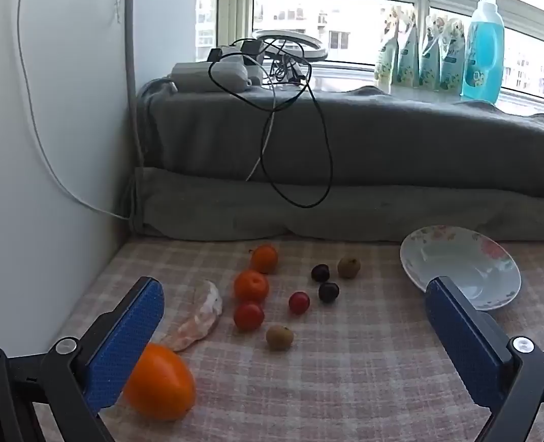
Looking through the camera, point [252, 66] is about 48.5 cm away.
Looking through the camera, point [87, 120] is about 35.3 cm away.
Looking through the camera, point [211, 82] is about 43.8 cm away.
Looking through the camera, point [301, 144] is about 45.1 cm away.
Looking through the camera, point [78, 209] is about 35.8 cm away.
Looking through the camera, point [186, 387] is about 22.4 cm away.
